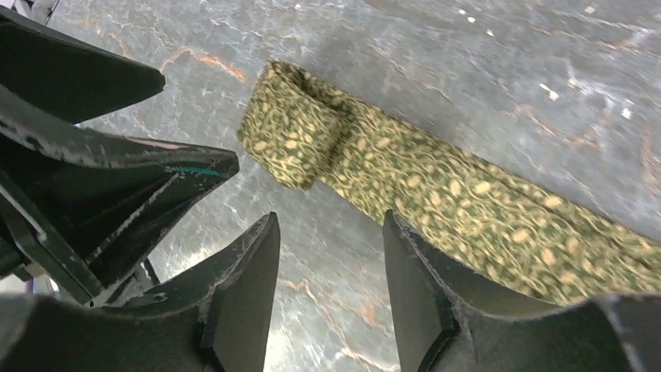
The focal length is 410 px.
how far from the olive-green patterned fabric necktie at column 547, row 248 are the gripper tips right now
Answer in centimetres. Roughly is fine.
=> 10 cm
